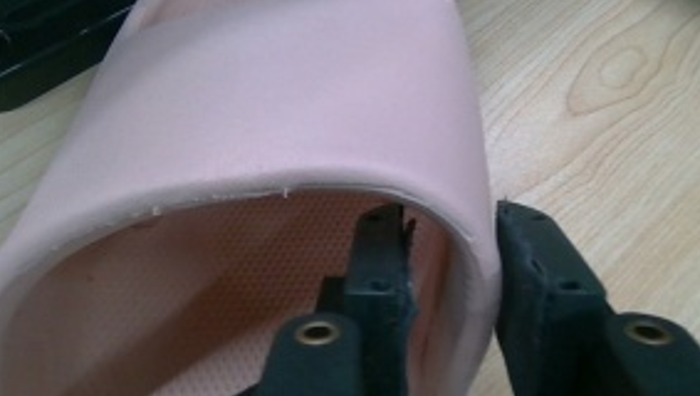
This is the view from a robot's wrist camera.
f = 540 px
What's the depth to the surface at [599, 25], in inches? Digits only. 7.8
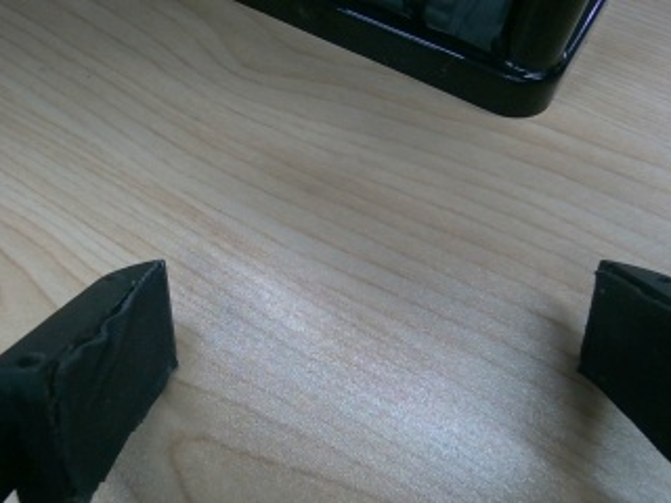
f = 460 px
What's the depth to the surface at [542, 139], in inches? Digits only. 4.9
